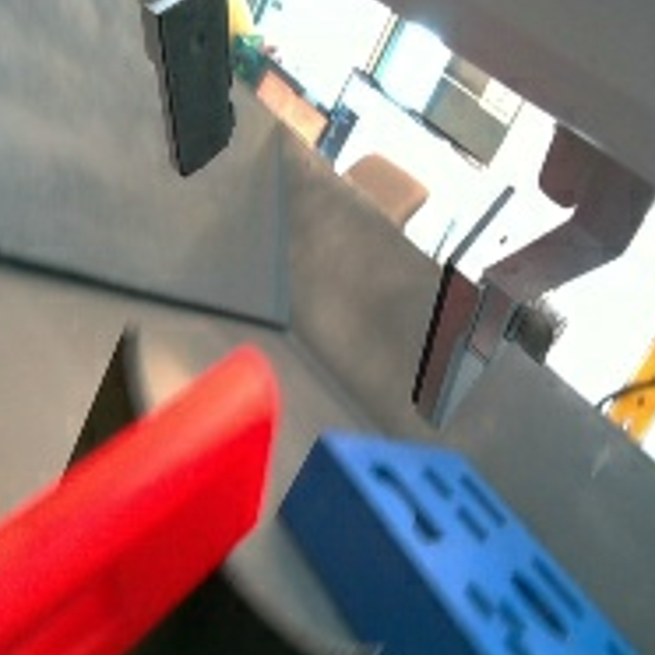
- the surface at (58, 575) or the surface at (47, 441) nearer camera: The surface at (58, 575)
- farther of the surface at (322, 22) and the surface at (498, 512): The surface at (322, 22)
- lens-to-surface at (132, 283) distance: 42.3 cm
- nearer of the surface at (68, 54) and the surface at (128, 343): The surface at (128, 343)
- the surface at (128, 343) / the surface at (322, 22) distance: 312.6 cm
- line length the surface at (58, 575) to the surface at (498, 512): 41.0 cm
